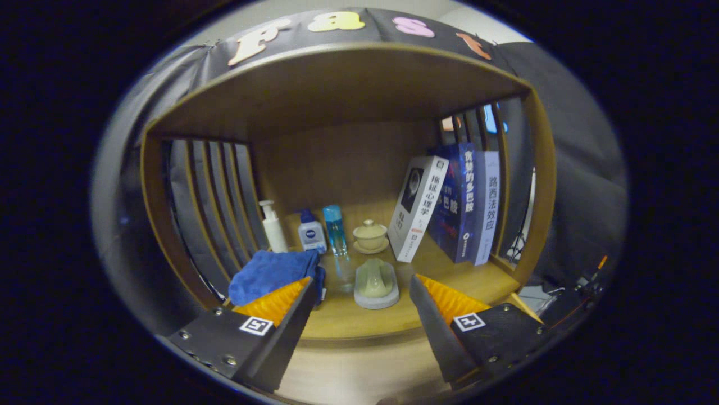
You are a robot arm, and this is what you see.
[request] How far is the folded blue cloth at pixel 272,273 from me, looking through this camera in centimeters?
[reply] 28.5 cm
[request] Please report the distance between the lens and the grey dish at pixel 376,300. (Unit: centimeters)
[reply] 25.3 cm
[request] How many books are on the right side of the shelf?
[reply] Three
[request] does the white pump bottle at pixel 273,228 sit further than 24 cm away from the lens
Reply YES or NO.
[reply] YES
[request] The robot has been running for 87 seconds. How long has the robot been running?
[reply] 87 seconds
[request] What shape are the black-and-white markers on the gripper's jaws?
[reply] Square
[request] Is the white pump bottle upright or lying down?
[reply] Upright
